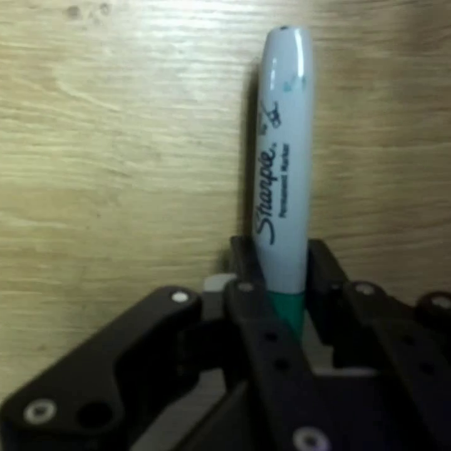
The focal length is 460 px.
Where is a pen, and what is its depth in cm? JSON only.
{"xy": [283, 178], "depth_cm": 14.9}
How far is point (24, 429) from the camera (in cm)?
7.8
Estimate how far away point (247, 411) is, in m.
0.085
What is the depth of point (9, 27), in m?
0.166
